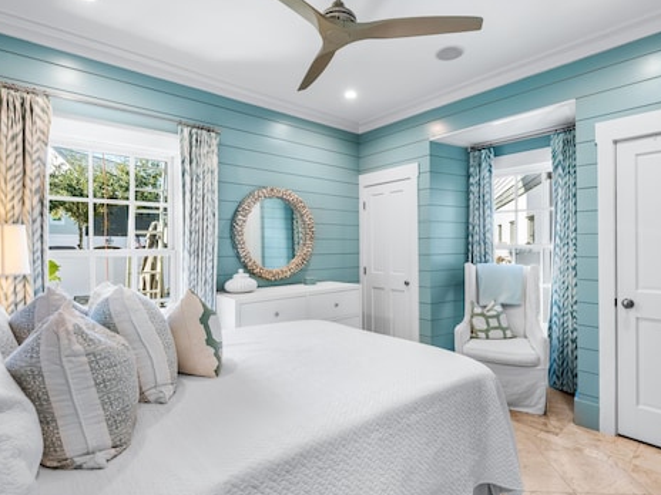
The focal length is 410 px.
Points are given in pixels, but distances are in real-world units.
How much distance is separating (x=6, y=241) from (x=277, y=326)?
56.4 inches

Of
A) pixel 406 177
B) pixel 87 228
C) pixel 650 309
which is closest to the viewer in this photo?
pixel 650 309

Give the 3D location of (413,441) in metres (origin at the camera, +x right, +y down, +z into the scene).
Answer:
(0.28, 0.65, 1.33)

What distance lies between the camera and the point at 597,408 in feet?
8.70

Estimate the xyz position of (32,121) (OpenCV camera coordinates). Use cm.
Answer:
(-184, -78, 260)

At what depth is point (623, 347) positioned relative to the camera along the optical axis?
8.40 ft

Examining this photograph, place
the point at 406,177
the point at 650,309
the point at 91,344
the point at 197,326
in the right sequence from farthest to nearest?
the point at 406,177, the point at 650,309, the point at 197,326, the point at 91,344

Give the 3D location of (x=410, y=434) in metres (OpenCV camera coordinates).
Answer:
(0.27, 0.62, 1.33)

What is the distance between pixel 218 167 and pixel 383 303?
211 centimetres

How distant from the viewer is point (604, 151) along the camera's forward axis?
103 inches

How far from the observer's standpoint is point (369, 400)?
4.48ft

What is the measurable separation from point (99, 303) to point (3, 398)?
62 centimetres

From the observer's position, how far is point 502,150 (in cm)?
396

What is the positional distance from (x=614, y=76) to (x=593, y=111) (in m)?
0.24

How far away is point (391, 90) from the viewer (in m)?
3.54

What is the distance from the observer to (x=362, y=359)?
183 cm

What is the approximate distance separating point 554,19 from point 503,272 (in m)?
1.93

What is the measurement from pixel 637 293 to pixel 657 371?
1.62 feet

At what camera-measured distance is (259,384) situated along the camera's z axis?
1.55 m

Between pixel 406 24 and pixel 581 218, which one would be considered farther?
pixel 581 218

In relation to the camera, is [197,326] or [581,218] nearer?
[197,326]

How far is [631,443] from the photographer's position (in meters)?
2.49

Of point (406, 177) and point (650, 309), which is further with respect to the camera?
point (406, 177)
